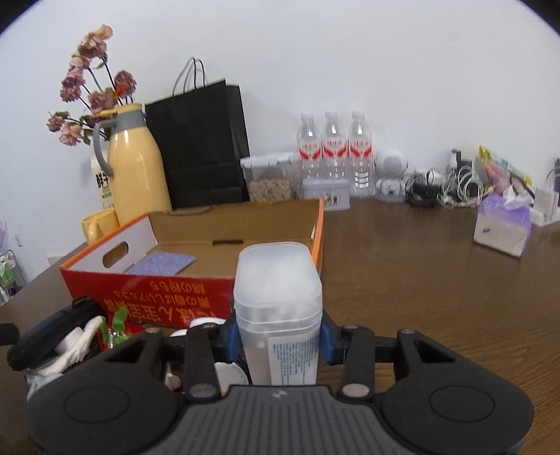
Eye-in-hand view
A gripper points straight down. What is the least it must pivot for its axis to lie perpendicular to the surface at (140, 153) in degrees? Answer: About 79 degrees
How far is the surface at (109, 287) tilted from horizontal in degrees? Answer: About 86 degrees
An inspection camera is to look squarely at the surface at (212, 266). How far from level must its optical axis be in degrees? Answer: About 89 degrees
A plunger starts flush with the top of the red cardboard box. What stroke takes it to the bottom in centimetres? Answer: About 7.0 cm
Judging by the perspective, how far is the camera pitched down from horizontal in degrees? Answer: About 20 degrees
